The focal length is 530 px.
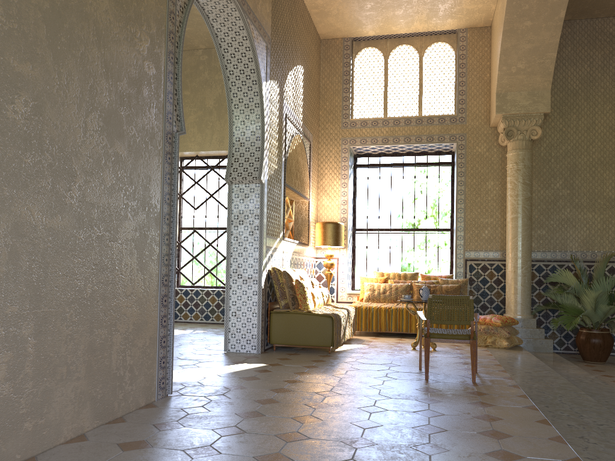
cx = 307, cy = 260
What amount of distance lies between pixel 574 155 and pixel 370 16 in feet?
20.2

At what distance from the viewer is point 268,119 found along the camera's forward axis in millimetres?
9990

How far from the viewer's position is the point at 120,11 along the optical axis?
204 inches

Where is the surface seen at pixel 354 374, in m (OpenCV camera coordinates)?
(0.69, 1.69, 7.85)

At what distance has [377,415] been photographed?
5566 millimetres

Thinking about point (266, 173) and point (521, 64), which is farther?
point (521, 64)

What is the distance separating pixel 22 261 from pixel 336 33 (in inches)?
487

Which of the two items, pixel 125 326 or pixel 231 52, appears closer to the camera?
pixel 125 326

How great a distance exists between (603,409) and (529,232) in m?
7.24

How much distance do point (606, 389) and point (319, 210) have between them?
8.44 metres

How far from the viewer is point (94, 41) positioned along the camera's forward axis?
15.7 feet

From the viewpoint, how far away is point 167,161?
616cm

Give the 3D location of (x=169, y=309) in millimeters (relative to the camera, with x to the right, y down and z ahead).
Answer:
(-1627, 579, 6250)

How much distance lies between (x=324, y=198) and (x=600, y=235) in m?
6.98

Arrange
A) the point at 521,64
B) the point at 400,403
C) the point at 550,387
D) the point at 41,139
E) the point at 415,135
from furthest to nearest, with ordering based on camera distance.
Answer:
the point at 415,135, the point at 521,64, the point at 550,387, the point at 400,403, the point at 41,139

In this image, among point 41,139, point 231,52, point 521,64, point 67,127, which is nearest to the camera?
point 41,139

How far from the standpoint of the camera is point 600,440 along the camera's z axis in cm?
485

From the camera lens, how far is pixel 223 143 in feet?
50.1

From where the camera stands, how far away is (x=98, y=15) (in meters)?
4.84

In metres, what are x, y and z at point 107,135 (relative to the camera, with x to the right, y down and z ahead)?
(-1.88, -1.17, 5.01)

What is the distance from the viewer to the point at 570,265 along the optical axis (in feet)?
43.2

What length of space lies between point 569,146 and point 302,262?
7251 mm

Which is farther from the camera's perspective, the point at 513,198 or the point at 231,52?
the point at 513,198
